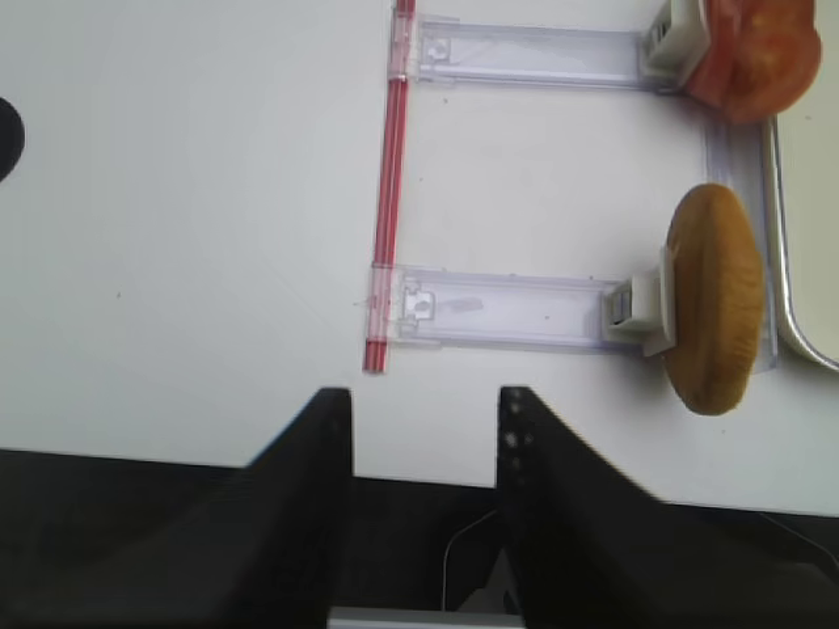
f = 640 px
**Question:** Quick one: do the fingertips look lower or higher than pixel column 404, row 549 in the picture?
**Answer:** higher

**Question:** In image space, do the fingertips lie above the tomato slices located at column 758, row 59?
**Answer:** no

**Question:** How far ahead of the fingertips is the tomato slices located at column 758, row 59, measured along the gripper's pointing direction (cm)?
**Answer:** 21.1 centimeters

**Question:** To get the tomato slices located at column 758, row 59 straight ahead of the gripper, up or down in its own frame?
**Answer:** up

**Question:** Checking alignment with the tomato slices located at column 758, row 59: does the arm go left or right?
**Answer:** right

